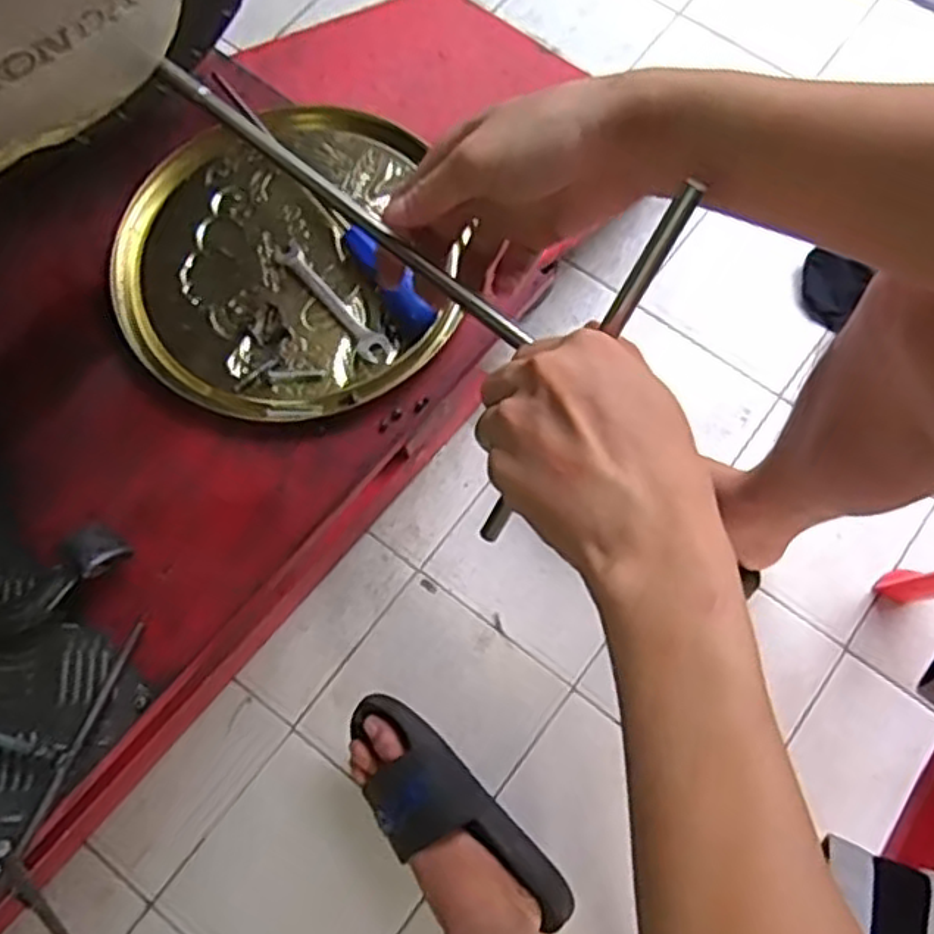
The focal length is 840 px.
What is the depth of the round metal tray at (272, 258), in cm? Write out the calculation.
Opposite edges: (111, 311), (462, 313)
Real size ≈ 25.9 cm
Size in pixels = √((462 − 111)² + (313 − 311)²) = 351 px
Distance from the camera = focal length × real size ÷ size in pixels = 840 × 25.9 ÷ 351 = 62.0 cm
